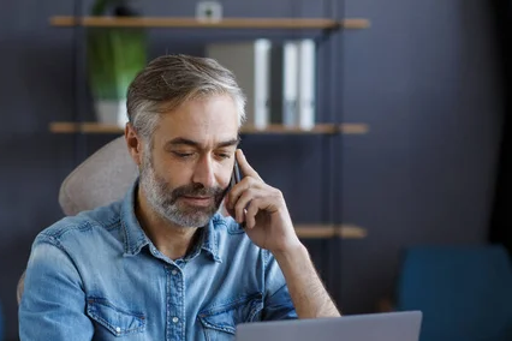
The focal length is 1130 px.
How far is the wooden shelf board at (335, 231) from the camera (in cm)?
454.3
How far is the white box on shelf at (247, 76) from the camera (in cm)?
440.6
